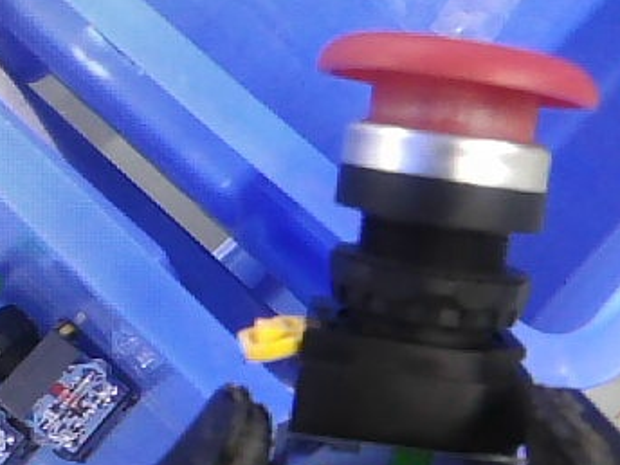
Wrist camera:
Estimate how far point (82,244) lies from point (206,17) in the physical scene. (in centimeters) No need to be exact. My estimate is 23 cm.
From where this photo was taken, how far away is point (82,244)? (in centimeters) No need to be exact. 22 cm, roughly.
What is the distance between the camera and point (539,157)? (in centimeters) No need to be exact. Roughly 11 cm from the viewpoint.
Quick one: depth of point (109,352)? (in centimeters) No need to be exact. Maybe 34 cm.
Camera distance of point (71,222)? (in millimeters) About 224 mm from the camera.
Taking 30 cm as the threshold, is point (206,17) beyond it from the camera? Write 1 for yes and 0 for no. 1
